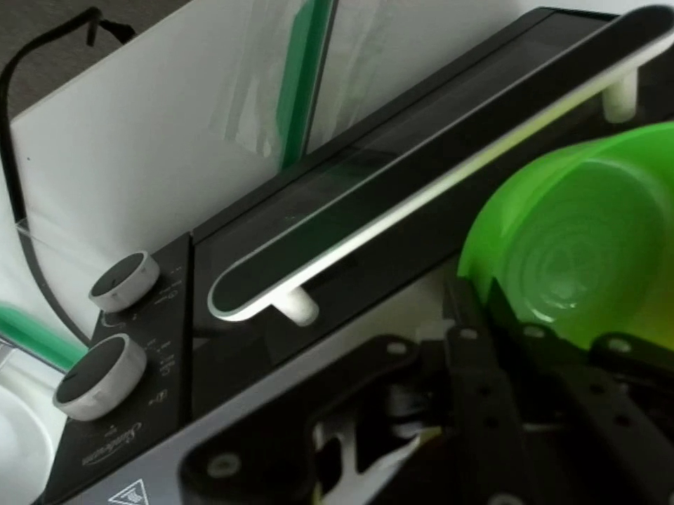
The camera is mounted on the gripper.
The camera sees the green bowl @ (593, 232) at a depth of 0.201 m.
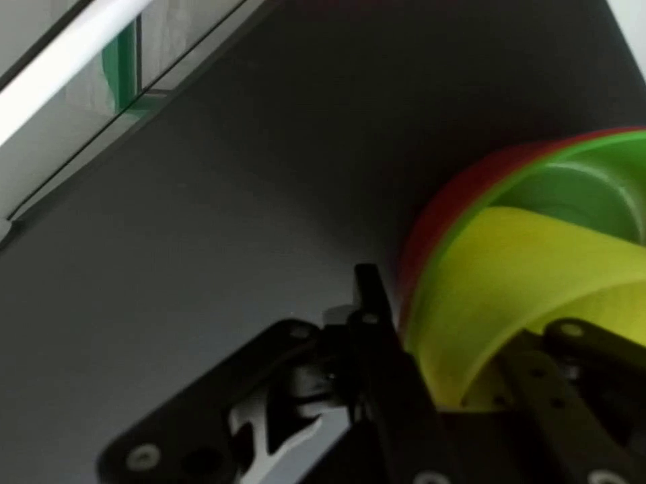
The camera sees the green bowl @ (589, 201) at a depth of 0.193 m.
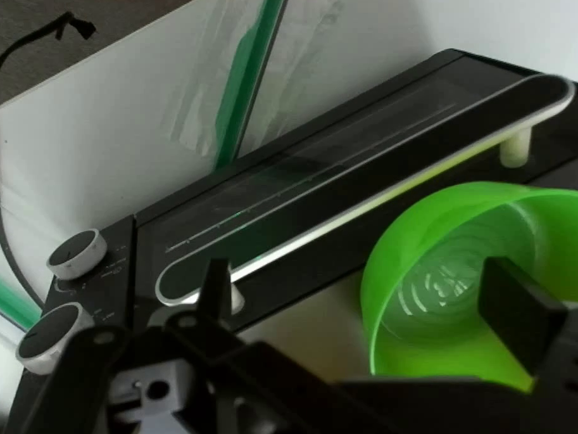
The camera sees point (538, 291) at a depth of 0.133 m.
